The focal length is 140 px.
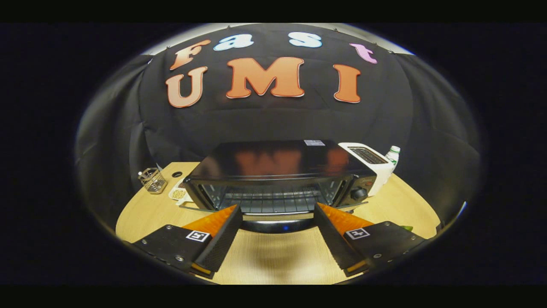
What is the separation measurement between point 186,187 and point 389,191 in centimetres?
65.6

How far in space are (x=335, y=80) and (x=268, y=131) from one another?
0.45 m

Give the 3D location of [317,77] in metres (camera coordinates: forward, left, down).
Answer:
(0.513, -0.181, -0.429)

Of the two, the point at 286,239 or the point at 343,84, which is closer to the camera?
the point at 286,239

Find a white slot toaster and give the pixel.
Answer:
[371, 164]

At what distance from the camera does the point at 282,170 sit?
0.25 m

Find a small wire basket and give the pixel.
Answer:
(153,180)

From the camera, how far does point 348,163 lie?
0.901ft

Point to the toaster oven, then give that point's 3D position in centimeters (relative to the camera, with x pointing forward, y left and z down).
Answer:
(277, 170), at (25.2, -0.1, 2.3)

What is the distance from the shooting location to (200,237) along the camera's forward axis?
6.9cm

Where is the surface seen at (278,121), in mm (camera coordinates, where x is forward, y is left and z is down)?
(642, -7, -206)

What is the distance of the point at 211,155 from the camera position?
318 millimetres

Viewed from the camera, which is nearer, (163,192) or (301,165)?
(301,165)

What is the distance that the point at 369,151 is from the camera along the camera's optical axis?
0.45 metres

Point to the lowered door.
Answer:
(275, 223)

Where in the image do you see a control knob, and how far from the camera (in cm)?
(358,193), 24.0 cm

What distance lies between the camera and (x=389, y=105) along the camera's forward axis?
21.54 inches

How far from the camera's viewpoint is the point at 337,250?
7.3 cm

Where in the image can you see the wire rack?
(272, 201)

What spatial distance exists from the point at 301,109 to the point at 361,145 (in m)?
0.32

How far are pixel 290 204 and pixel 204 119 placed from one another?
62.8cm

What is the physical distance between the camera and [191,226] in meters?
0.09
